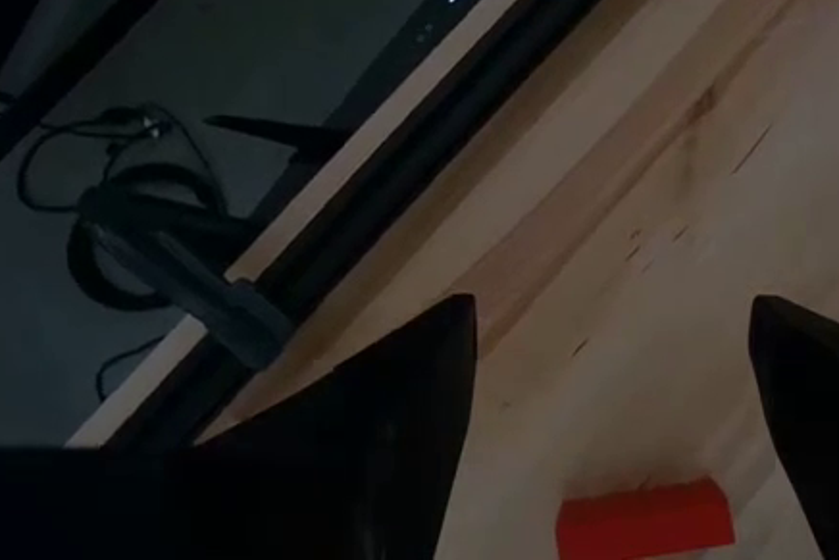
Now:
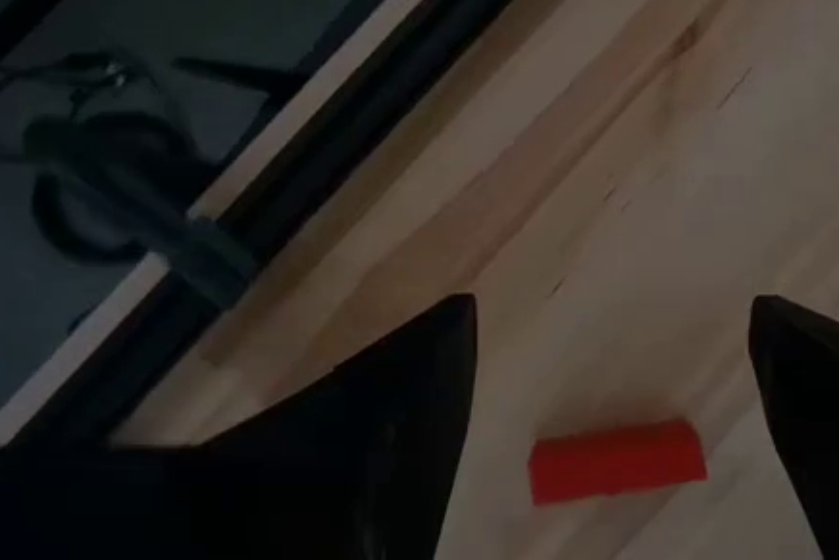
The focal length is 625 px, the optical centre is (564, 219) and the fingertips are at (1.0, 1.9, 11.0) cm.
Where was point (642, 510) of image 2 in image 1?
out of view
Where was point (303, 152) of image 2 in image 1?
[337, 216]
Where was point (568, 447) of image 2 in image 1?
[596, 508]
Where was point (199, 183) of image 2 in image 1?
[236, 247]
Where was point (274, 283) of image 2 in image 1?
[305, 346]
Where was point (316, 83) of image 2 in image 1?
[353, 146]
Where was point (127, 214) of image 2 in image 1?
[170, 279]
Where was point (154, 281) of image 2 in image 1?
[192, 344]
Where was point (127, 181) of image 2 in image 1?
[171, 247]
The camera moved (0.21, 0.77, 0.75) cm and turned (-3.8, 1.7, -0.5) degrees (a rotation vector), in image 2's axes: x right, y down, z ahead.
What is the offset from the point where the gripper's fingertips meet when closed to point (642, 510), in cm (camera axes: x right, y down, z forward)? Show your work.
In image 1: out of view, so can't triangulate
Depth by eye: about 23.8 cm
Right of the camera = (x - centre x) * depth / focal length = (642 - 564) * 23.8 / 625 = 3.0 cm
Down from the camera = (y - centre y) * depth / focal length = (510 - 219) * 23.8 / 625 = 11.1 cm
From the fingertips = (right, down, depth) - fingertips = (3.0, 11.1, 23.8) - (1.0, 1.9, 11.0) = (2.0, 9.2, 12.8) cm
Is that point where the fingertips would close? no
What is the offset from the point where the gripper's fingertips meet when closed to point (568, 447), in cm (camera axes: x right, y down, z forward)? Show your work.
In image 1: (596, 508)
Lens distortion: small, but the shift is too small to rely on once the turn is undone
Depth by eye: about 22.6 cm
Right of the camera = (x - centre x) * depth / focal length = (568 - 564) * 22.6 / 625 = 0.1 cm
Down from the camera = (y - centre y) * depth / focal length = (447 - 219) * 22.6 / 625 = 8.2 cm
From the fingertips = (right, down, depth) - fingertips = (0.1, 8.2, 22.6) - (1.0, 1.9, 11.0) = (-0.9, 6.3, 11.6) cm
Is that point where the fingertips would close? no
